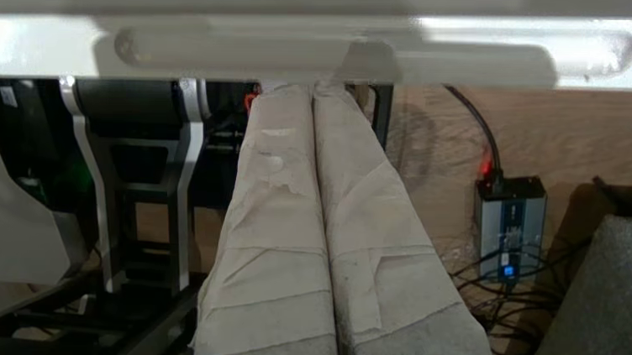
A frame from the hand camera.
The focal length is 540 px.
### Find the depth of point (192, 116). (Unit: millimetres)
Approximately 592 millimetres

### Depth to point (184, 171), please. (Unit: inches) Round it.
Approximately 25 inches

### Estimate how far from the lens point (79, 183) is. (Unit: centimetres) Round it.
Approximately 69 centimetres

